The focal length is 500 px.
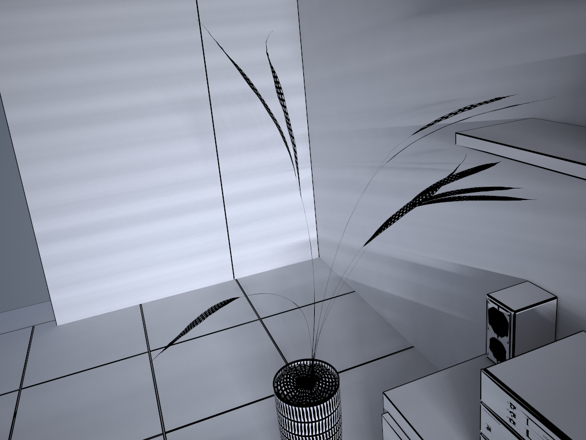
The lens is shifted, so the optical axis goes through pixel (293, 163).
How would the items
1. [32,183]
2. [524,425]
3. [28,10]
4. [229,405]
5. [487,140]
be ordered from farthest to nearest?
[32,183]
[28,10]
[229,405]
[487,140]
[524,425]

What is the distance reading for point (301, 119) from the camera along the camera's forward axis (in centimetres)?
320

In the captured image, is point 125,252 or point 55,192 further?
point 125,252

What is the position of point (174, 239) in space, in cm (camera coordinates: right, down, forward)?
(-72, 46, 307)

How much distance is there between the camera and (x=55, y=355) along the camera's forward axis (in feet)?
8.70

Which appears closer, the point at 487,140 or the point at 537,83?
the point at 487,140

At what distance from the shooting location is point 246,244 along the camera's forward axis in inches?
128

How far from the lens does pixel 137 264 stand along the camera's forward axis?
302cm

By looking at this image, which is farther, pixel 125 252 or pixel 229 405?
pixel 125 252

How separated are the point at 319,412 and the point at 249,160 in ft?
5.92

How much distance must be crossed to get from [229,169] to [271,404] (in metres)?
1.40

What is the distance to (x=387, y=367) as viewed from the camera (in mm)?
2320

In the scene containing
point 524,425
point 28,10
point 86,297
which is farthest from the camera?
point 86,297

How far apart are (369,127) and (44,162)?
1740 mm

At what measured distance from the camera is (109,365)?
2527 mm

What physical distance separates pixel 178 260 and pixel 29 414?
3.66 feet

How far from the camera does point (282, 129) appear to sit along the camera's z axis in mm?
3172

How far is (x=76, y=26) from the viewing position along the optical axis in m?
2.63

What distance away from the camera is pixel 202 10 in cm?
284

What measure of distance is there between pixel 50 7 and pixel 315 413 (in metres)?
2.28

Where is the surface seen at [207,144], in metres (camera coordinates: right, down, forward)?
(-0.51, -0.11, 3.02)

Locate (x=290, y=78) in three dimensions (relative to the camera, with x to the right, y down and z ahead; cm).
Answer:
(-2, -53, 312)

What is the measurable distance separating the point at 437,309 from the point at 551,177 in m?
0.93
